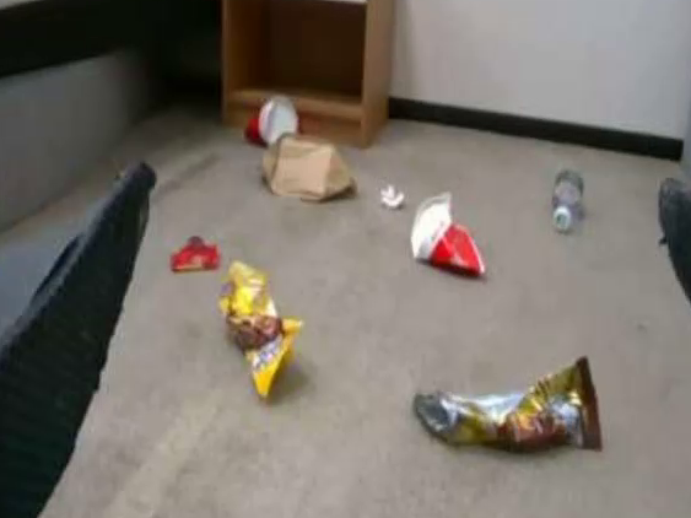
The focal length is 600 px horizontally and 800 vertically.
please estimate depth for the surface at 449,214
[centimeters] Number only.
95.2
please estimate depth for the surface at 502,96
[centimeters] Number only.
158.8
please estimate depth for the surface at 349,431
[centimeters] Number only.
63.0
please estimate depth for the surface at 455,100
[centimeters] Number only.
162.7
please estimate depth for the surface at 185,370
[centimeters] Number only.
69.9
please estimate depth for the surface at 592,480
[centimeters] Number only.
59.0
